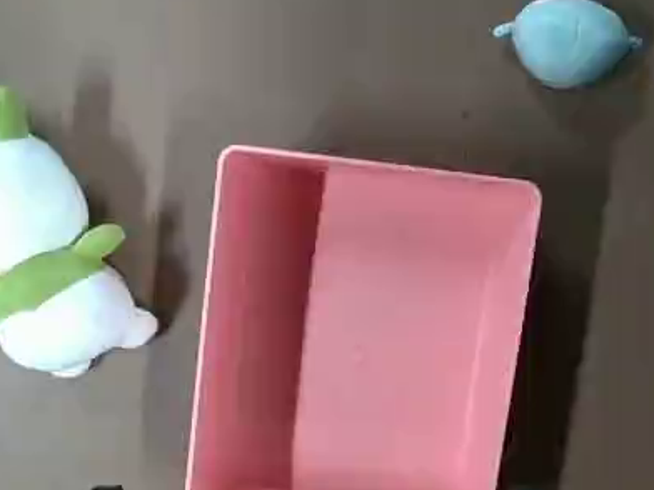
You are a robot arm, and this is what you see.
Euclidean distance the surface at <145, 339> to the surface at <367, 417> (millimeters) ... 212
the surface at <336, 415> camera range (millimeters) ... 589
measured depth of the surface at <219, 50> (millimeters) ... 578
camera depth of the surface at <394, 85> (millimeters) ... 568
